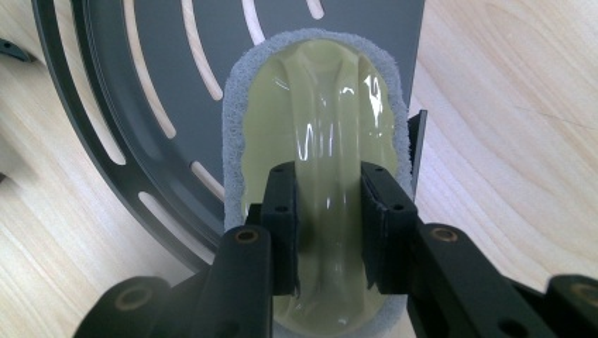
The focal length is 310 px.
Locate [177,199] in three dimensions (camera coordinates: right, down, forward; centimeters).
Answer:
(-8.0, 2.0, 20.2)

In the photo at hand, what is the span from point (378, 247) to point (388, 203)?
0.46 inches

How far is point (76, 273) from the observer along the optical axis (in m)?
0.21

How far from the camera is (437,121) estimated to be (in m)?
0.19

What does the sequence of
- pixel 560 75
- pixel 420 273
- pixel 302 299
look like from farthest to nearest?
pixel 560 75 > pixel 302 299 > pixel 420 273

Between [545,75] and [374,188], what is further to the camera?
[545,75]

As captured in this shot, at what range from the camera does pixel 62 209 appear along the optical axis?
0.700ft

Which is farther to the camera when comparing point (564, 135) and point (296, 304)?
point (564, 135)

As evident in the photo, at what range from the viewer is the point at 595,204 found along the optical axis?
182 mm

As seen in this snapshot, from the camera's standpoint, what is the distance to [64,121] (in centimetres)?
21.0

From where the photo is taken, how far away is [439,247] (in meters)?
0.07

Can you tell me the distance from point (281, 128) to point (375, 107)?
0.131 ft

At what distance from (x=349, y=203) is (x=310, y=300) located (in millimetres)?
32

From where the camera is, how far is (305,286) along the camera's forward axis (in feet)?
0.30

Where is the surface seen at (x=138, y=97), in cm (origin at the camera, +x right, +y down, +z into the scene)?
(-10.5, -4.7, 20.0)

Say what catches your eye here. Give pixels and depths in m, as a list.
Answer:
- scrubber [318,127]: 0.093 m

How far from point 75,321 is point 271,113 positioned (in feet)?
0.73

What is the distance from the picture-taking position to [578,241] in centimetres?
18.3
